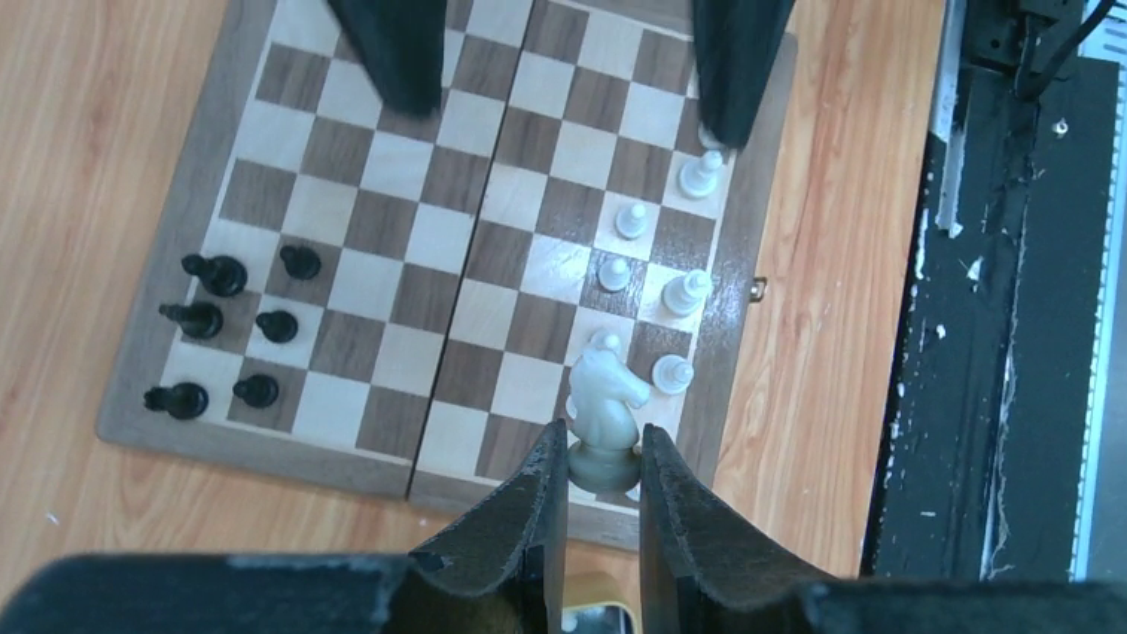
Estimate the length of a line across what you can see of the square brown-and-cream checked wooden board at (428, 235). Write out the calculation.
Physical size ~ 28.5 cm
Edge pixels: (173, 185), (746, 298)
Size in pixels = sqrt((746 - 173)**2 + (298 - 185)**2) = 584 px
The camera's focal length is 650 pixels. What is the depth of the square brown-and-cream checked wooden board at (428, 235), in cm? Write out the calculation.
Distance = focal length * physical size / size in pixels = 650 * 28.5 / 584 = 31.7 cm
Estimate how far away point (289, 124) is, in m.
0.313
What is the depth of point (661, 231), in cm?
33.1
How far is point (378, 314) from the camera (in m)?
0.310
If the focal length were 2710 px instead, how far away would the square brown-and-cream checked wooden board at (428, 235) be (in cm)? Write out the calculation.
Distance = focal length * physical size / size in pixels = 2710 * 28.5 / 584 = 132.3 cm
